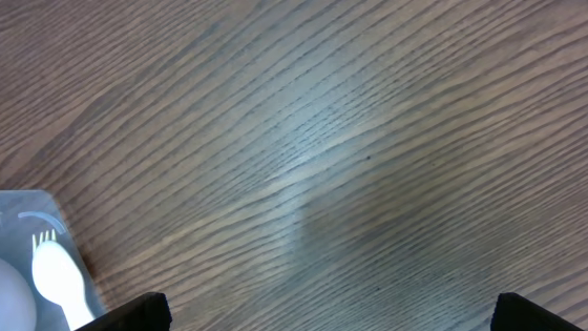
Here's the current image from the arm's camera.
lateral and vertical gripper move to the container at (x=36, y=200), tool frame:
23.2 cm left, then 4.9 cm down
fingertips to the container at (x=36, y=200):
28.9 cm
